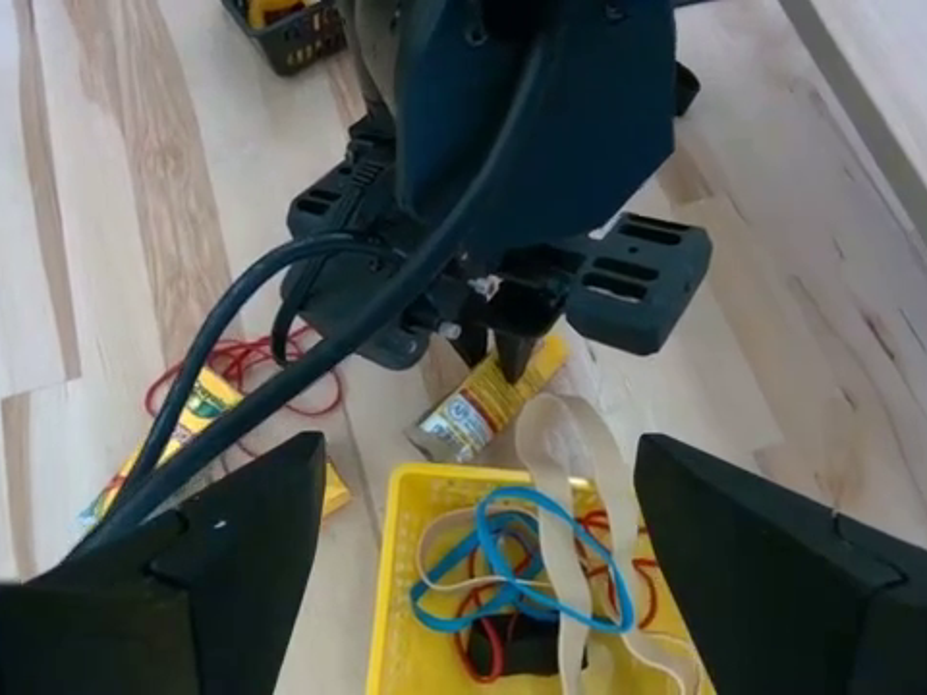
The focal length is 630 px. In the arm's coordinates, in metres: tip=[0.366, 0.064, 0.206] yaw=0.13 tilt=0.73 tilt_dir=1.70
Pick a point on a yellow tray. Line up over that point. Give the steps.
Yellow tray: at (416, 667)
Spot straight below the gripper: (444, 544)
Gap right in the picture ~ -0.013 m
Gap up in the picture ~ -0.055 m
Picture right, in the arm's axes = (cos(yaw), sin(yaw)) = (cos(0.13), sin(0.13)) = (0.992, 0.130)
Picture up, in the arm's axes = (-sin(yaw), cos(yaw)) = (-0.130, 0.992)
Move = gap right * picture right + gap up * picture up = -0.013 * (0.992, 0.130) + (-0.055) * (-0.130, 0.992) = (-0.006, -0.056) m
Goal = tip + move = (0.366, 0.064) + (-0.006, -0.056) = (0.360, 0.008) m
Length of the move = sqrt((-0.006)**2 + (-0.056)**2) = 0.056 m
Already lined up (within 0.02 m)? 0.056 >= 0.02, so no
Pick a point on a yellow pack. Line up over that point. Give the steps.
Yellow pack: at (211, 394)
Spot straight below the gripper: (444, 544)
Gap right in the picture ~ -0.117 m
Gap up in the picture ~ 0.070 m
Picture right, in the arm's axes = (cos(yaw), sin(yaw)) = (cos(0.13), sin(0.13)) = (0.992, 0.130)
Picture up, in the arm's axes = (-sin(yaw), cos(yaw)) = (-0.130, 0.992)
Move = gap right * picture right + gap up * picture up = -0.117 * (0.992, 0.130) + 0.070 * (-0.130, 0.992) = (-0.125, 0.054) m
Goal = tip + move = (0.366, 0.064) + (-0.125, 0.054) = (0.241, 0.118) m
Length of the move = sqrt((-0.125)**2 + 0.054**2) = 0.136 m
Already lined up (within 0.02 m)? 0.136 >= 0.02, so no
